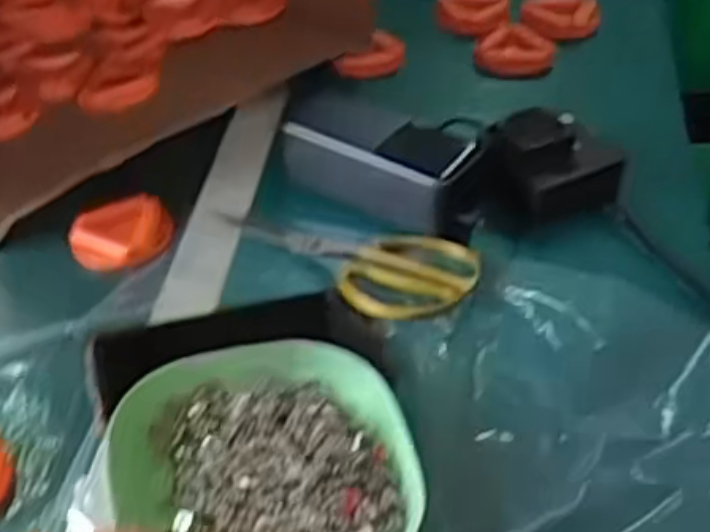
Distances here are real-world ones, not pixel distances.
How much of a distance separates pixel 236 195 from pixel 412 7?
36.8cm

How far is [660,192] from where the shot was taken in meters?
1.465

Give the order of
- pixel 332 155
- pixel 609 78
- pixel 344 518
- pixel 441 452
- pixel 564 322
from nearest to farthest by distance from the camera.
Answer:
pixel 344 518, pixel 441 452, pixel 564 322, pixel 332 155, pixel 609 78

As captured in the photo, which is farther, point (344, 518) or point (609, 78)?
point (609, 78)

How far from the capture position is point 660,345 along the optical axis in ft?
1.796

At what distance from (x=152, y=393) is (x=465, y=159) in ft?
0.838

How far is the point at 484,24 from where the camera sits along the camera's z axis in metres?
0.852

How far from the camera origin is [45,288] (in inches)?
23.14

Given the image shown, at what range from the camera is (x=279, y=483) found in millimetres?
429

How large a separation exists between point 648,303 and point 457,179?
13.7 cm

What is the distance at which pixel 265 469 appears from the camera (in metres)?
0.433

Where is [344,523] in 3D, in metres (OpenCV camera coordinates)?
(-0.005, 0.120, 0.418)

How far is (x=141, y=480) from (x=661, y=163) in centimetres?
116.6

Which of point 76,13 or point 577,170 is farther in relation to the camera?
point 76,13

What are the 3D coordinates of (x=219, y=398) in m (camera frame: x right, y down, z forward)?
(-0.071, 0.069, 0.470)

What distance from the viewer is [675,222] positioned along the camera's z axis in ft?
4.997

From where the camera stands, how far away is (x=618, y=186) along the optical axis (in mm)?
643

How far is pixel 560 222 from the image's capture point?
2.011ft

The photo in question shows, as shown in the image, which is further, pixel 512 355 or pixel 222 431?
pixel 512 355

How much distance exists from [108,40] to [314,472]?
512mm

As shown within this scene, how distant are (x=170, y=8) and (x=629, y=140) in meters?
0.808

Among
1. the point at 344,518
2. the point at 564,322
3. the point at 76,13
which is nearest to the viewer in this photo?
the point at 344,518

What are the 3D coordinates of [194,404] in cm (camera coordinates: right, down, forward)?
(-8.4, 7.2, 46.9)
